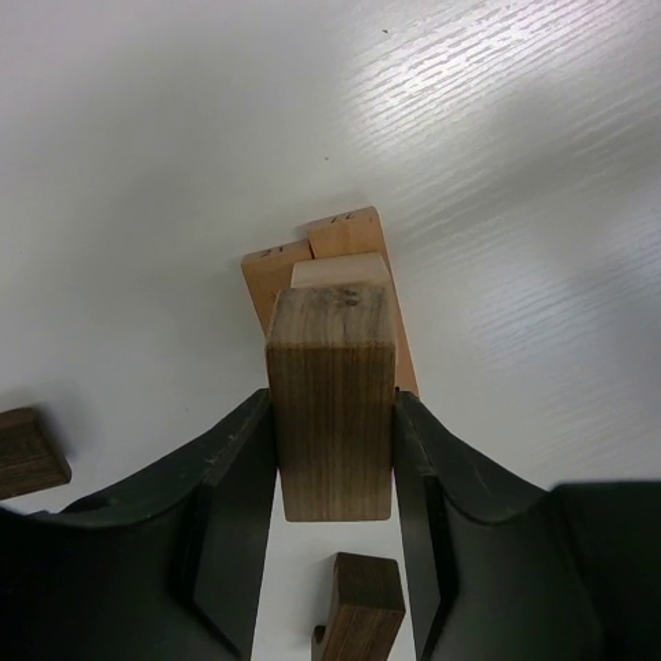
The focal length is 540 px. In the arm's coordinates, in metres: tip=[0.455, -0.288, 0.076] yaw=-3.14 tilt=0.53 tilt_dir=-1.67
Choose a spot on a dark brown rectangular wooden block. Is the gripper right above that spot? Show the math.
Dark brown rectangular wooden block: pixel (332, 336)
Where the gripper would land: (333, 398)
Offset right in the image ≈ 0.000 m
Offset up in the image ≈ 0.026 m
Image right, in the arm's axes = (cos(yaw), sin(yaw)) = (cos(-3.14), sin(-3.14)) = (-1.000, -0.002)
Image up, in the arm's axes = (-sin(yaw), cos(yaw)) = (0.002, -1.000)
Move = offset right * image right + offset up * image up = 0.000 * (-1.000, -0.002) + 0.026 * (0.002, -1.000) = (0.000, -0.026) m
New position = tip + move = (0.455, -0.288) + (0.000, -0.026) = (0.455, -0.314) m
Length of the move = sqrt(0.000^2 + (-0.026)^2) = 0.026 m
Lined up (within 0.02 m)? 0.026 >= 0.02, so no
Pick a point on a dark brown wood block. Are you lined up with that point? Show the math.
Dark brown wood block: pixel (8, 457)
Where the gripper would land: (333, 398)
Offset right in the image ≈ -0.122 m
Offset up in the image ≈ -0.044 m
Image right, in the arm's axes = (cos(yaw), sin(yaw)) = (cos(-3.14), sin(-3.14)) = (-1.000, -0.002)
Image up, in the arm's axes = (-sin(yaw), cos(yaw)) = (0.002, -1.000)
Move = offset right * image right + offset up * image up = -0.122 * (-1.000, -0.002) + (-0.044) * (0.002, -1.000) = (0.122, 0.044) m
New position = tip + move = (0.455, -0.288) + (0.122, 0.044) = (0.577, -0.244) m
Length of the move = sqrt(0.122^2 + 0.044^2) = 0.130 m
Lined up (within 0.02 m)? 0.130 >= 0.02, so no
